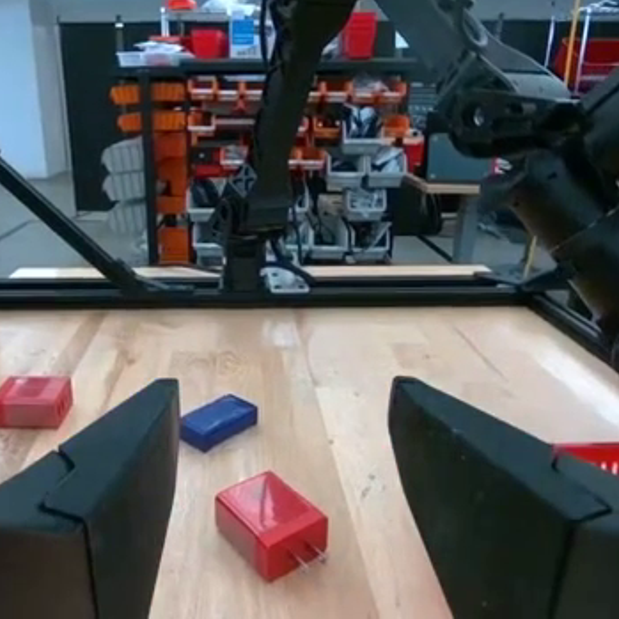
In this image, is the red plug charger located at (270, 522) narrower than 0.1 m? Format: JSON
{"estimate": true}
